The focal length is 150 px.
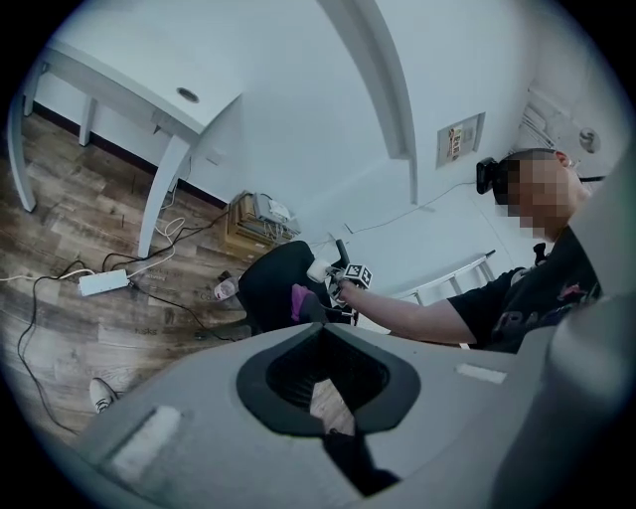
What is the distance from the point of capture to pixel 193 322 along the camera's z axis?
576 millimetres

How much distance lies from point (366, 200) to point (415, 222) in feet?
1.990

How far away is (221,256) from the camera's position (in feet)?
2.958

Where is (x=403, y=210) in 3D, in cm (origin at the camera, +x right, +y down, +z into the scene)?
(93.1, -44.1, 149.1)

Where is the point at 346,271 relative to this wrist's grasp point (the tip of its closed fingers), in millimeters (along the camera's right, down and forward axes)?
(90, 23, 418)

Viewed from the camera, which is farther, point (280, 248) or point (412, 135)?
point (412, 135)

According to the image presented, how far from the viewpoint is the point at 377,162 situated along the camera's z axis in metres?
1.022

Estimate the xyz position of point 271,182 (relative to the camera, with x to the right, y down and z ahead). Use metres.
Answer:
(-0.330, -0.478, 0.977)

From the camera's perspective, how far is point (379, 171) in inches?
42.64

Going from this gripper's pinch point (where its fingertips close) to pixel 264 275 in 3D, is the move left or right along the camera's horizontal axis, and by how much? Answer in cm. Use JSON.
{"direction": "left", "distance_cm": 19.0}

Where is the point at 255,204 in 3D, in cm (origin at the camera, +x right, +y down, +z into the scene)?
(-40.8, -30.0, 91.1)

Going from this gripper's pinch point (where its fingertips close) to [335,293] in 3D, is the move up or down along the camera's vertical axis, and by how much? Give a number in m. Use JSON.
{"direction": "down", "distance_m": 0.105}

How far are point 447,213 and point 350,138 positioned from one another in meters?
1.280

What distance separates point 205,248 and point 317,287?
29.25 inches

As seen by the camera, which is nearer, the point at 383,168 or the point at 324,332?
the point at 324,332

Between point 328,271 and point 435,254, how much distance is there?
129.2cm

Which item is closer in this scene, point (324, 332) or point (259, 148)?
point (324, 332)

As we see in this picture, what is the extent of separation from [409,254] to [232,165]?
1.677 m

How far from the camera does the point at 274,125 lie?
66.3 centimetres

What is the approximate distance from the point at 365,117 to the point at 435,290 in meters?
1.454

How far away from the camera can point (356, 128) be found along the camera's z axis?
2.514ft

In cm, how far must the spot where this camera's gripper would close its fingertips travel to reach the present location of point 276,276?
45.2

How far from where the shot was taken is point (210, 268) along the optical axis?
0.796 metres

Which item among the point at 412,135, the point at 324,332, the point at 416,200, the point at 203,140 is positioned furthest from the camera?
the point at 416,200

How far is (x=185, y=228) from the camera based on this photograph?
73.6 centimetres

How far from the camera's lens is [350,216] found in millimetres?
1451

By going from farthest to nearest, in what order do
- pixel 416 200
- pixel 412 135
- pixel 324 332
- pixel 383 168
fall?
pixel 416 200 → pixel 383 168 → pixel 412 135 → pixel 324 332
